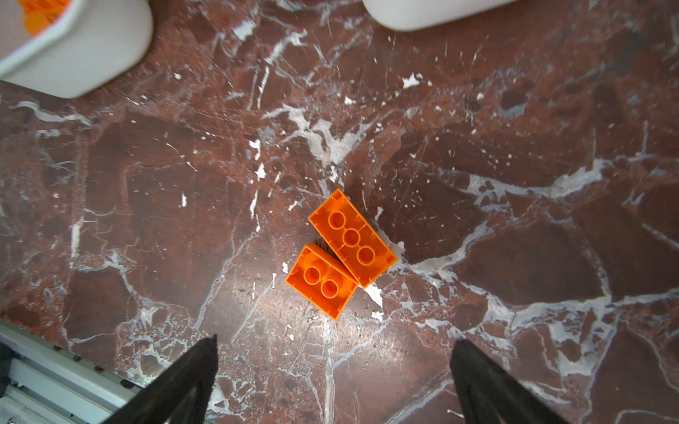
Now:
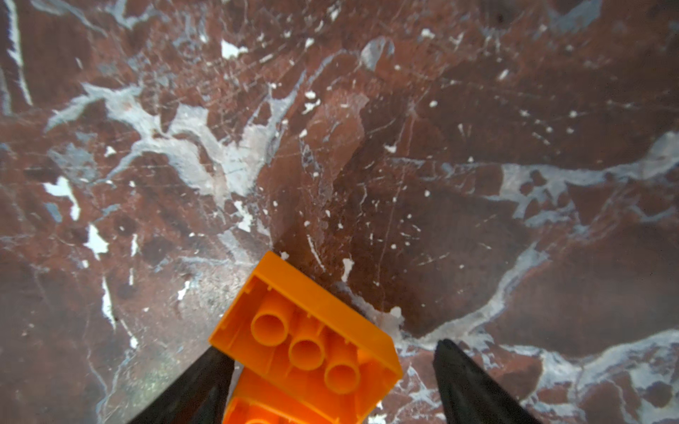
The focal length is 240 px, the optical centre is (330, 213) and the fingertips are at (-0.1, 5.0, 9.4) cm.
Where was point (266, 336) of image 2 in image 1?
[334, 223]
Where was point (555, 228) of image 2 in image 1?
[498, 215]
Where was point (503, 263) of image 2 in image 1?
[466, 229]
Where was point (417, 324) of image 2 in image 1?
[412, 255]
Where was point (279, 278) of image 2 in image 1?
[347, 198]
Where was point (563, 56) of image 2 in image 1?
[505, 128]
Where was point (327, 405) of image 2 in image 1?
[355, 271]
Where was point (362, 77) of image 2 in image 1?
[404, 121]
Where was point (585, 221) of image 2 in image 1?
[516, 214]
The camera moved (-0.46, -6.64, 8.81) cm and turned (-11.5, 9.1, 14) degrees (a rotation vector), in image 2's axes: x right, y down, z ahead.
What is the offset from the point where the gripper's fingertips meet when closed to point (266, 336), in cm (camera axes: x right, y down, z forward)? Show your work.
Same point in image 1: (334, 223)
Lens distortion: small
Corrected for the turn = (334, 223) rotated by (11.5, -9.1, -14) degrees = (292, 178)
Parallax in y = 178 - 336 = -158 px
Pixels from centre = 178 - 213 = -35 px
Depth = (focal length * move down - pixels from centre * move ahead) / parallax = (240 * (-6.64) - (-35) * 8.81) / (-158) = (-1593.6 - (-308.35)) / (-158) = -1285.25 / (-158) = 8.1 cm
Right of the camera ~ -2.2 cm
Down from the camera ~ 3.9 cm
From the fingertips = (right, down, depth) - fingertips = (-2.2, 3.9, 8.1) - (-0.1, 5.0, 9.4) = (-2.1, -1.1, -1.3) cm
Would the fingertips close on that exact spot? maybe
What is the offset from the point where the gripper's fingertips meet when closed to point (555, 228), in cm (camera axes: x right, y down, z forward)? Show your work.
Same point in image 1: (498, 215)
Lens distortion: small
Corrected for the turn = (498, 215) rotated by (11.5, -9.1, -14) degrees = (441, 134)
Parallax in x = 441 - 555 = -114 px
Pixels from centre = 441 - 330 = 111 px
Depth = (focal length * move right - pixels from centre * move ahead) / parallax = (240 * (-0.46) - 111 * 8.81) / (-114) = (-110.4 - 977.91) / (-114) = -1088.31 / (-114) = 9.5 cm
Right of the camera = (x - centre x) * depth / focal length = (555 - 330) * 9.5 / 240 = 8.9 cm
Down from the camera = (y - centre y) * depth / focal length = (228 - 213) * 9.5 / 240 = 0.6 cm
From the fingertips = (right, down, depth) - fingertips = (8.9, 0.6, 9.5) - (-0.1, 5.0, 9.4) = (9.0, -4.4, 0.1) cm
Would the fingertips close on that exact spot? no
